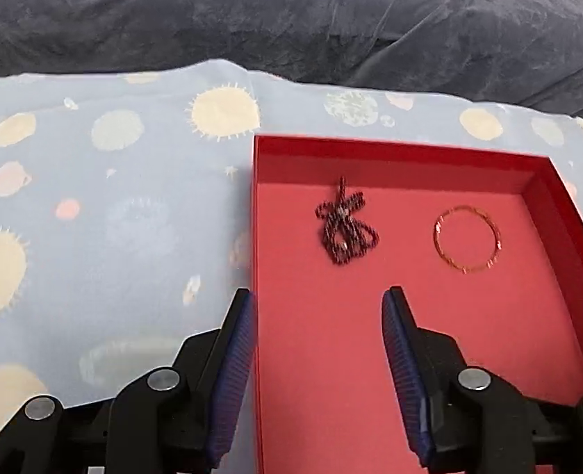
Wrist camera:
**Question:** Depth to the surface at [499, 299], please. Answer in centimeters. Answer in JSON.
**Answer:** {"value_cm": 28.2}

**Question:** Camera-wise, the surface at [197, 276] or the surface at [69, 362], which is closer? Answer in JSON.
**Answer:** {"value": "surface at [69, 362]"}

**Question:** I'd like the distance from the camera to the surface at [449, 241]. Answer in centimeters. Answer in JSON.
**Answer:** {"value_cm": 30.5}

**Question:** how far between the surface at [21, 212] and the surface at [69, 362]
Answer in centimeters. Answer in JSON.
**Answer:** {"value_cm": 12.4}

